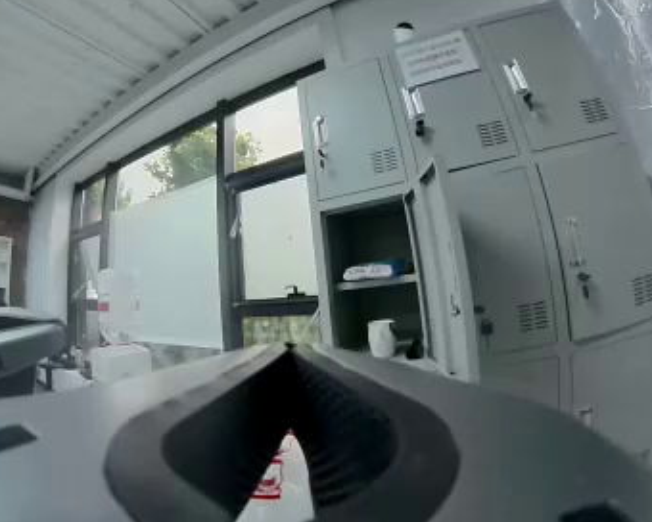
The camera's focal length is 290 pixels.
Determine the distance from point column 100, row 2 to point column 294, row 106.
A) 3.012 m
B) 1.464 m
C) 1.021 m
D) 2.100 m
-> B)
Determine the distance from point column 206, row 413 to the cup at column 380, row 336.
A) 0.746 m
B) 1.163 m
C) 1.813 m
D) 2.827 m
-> A)
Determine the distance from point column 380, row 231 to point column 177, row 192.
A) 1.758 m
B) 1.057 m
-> A)
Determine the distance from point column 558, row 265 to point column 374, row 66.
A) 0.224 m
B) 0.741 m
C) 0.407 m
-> B)
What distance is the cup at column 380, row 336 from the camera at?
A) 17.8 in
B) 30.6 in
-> B)
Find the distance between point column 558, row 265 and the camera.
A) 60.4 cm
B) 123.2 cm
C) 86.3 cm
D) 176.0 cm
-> A)
